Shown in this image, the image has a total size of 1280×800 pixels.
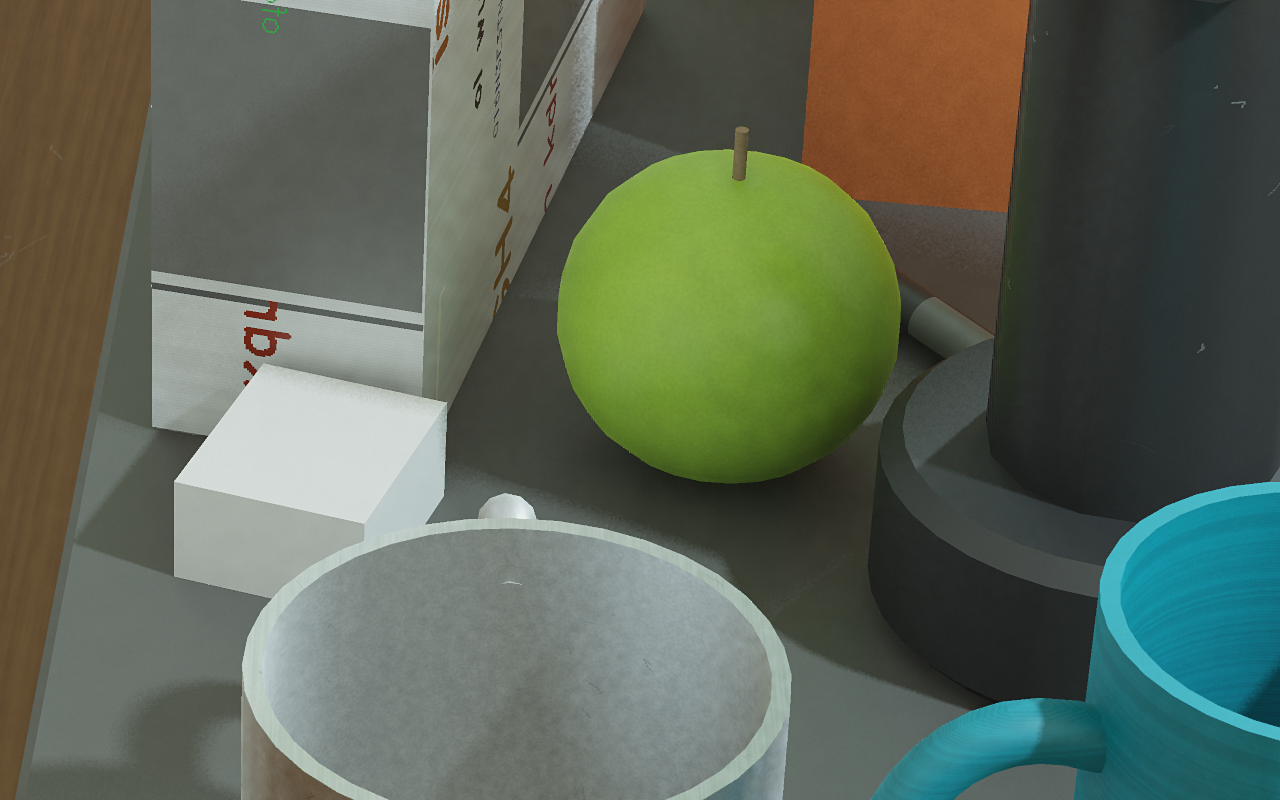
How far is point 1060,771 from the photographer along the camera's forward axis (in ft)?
2.802

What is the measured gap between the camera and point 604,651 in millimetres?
784

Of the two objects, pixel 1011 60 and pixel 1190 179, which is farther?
pixel 1011 60

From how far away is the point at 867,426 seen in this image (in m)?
0.948

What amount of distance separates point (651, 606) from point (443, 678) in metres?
0.038

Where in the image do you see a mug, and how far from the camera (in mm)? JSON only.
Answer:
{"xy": [512, 672], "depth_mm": 789}

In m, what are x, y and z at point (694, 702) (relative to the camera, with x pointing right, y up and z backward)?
(0.009, -0.048, -0.777)

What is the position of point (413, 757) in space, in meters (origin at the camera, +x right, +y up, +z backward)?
(-0.037, -0.058, -0.794)

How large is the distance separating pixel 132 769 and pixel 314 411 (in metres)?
0.092

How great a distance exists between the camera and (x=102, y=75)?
244.3 centimetres

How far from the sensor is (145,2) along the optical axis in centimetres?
251.2

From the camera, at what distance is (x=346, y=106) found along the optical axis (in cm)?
88.7

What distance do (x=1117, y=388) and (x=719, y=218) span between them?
0.297 ft

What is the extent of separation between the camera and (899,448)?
87.8 centimetres

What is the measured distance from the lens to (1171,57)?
81.1cm

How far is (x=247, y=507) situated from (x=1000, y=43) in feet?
0.694

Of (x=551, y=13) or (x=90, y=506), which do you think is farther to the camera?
(x=551, y=13)

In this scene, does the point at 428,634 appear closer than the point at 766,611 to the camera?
Yes
